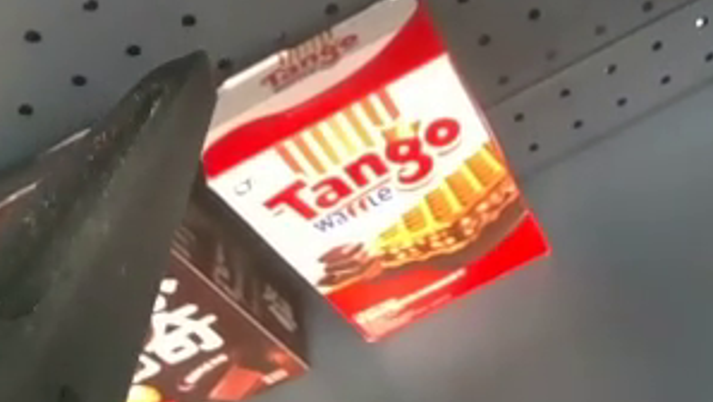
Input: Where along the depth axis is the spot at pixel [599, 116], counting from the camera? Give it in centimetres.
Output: 38.1 centimetres.
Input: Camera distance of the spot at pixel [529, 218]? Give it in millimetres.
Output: 348 millimetres.
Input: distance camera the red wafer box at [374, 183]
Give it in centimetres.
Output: 31.0 centimetres.
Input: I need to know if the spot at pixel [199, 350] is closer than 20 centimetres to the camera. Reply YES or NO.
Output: NO.
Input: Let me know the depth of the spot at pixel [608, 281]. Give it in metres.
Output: 0.344 metres.
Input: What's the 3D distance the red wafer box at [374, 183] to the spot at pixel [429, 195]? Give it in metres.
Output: 0.026 metres.
